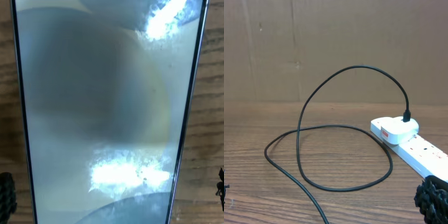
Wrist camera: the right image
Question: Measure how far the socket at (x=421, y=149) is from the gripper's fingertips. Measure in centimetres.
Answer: 32.0

